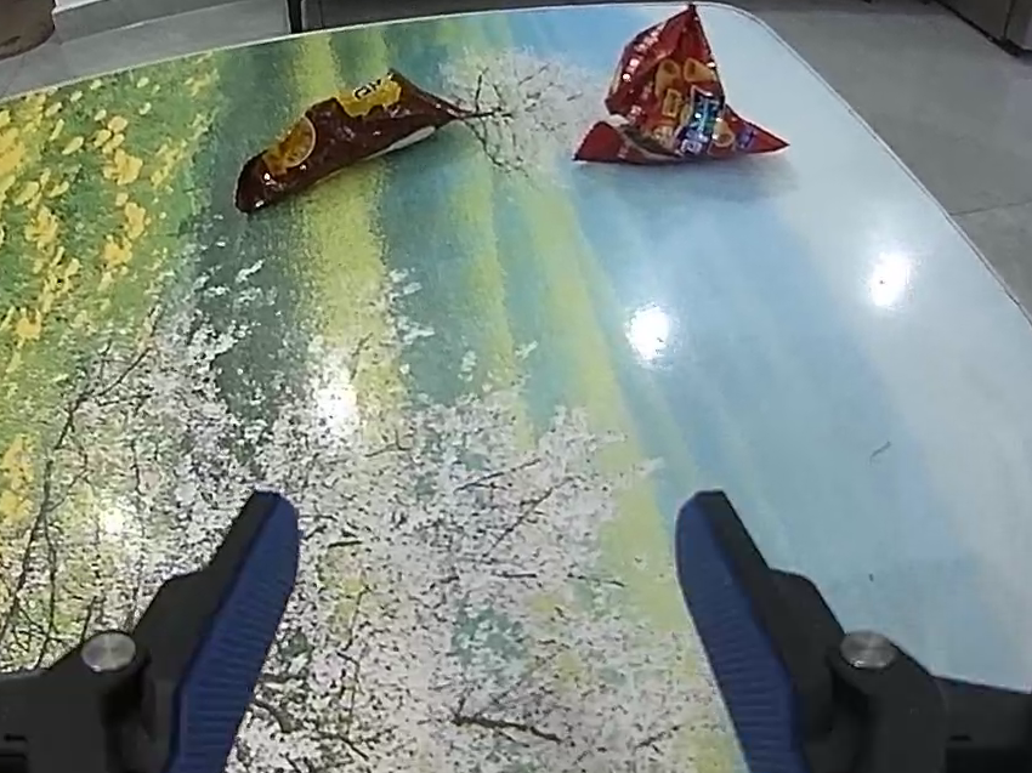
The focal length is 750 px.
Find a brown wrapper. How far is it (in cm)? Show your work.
Position in the image: (380, 117)
Opposite edges: (238, 177), (430, 93)
Apparent span = sqrt((430 - 238)^2 + (177 - 93)^2) = 210 px
Real span: about 9.7 cm
Depth = focal length * real span / apparent span = 750 * 9.7 / 210 = 34.6 cm
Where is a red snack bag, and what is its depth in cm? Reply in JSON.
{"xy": [670, 101], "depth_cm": 33.2}
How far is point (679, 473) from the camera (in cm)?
22.6
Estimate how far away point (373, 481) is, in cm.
22.6
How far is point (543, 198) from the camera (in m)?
0.323
